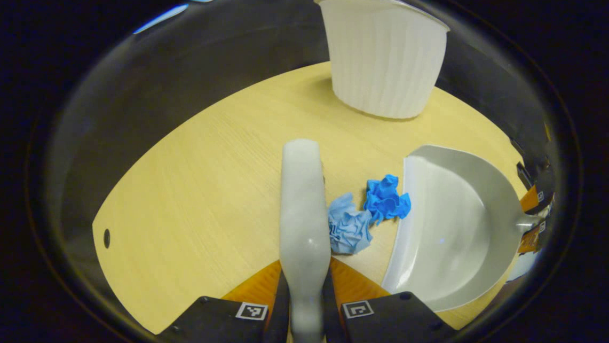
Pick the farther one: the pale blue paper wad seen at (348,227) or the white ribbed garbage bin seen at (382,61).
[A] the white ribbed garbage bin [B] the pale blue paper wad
[A]
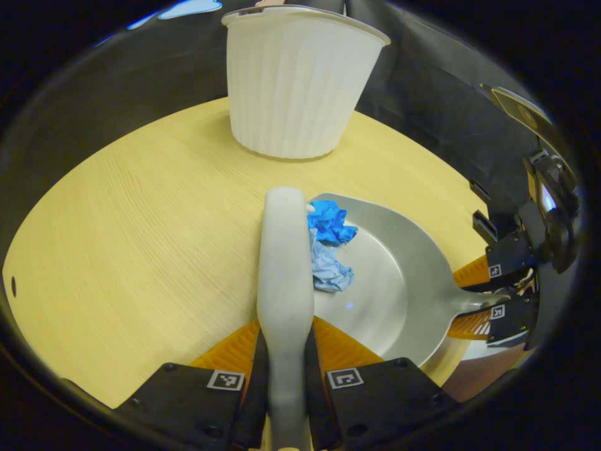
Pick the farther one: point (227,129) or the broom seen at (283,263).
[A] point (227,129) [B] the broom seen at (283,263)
[A]
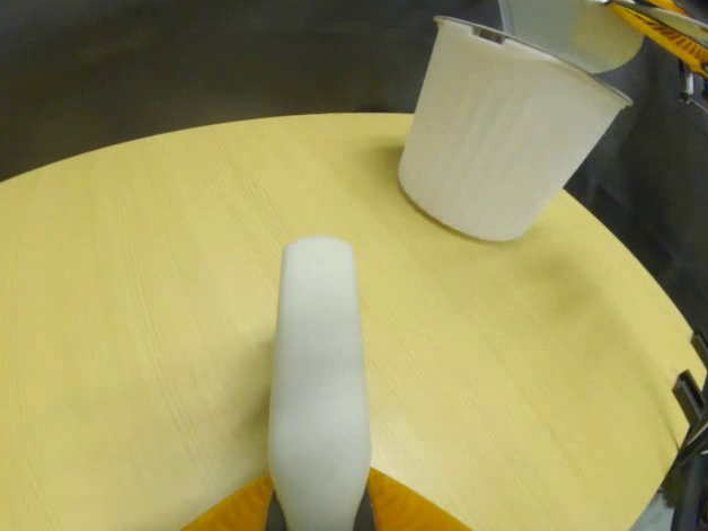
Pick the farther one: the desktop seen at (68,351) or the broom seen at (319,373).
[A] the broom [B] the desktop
[B]
